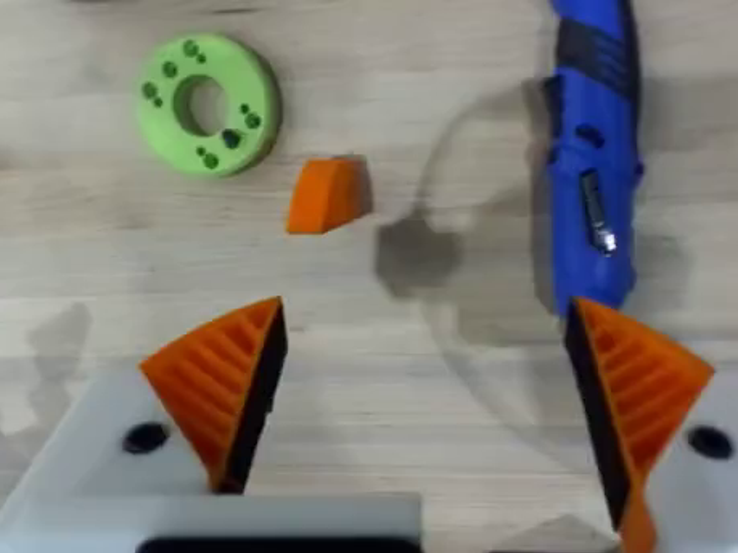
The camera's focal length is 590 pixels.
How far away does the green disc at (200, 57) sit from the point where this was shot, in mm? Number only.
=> 363
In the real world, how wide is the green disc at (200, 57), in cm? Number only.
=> 8.9
